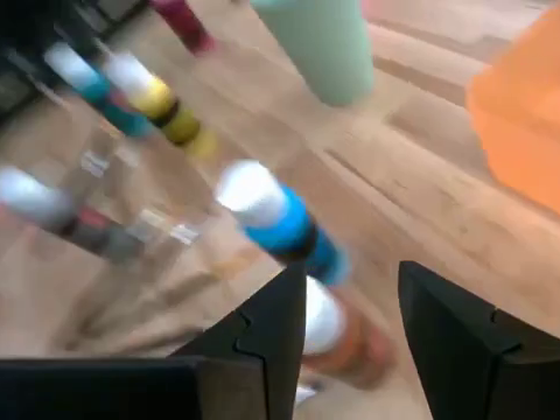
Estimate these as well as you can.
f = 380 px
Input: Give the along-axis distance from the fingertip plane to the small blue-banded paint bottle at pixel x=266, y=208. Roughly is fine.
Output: 7 cm
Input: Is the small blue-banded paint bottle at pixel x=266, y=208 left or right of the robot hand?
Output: Left
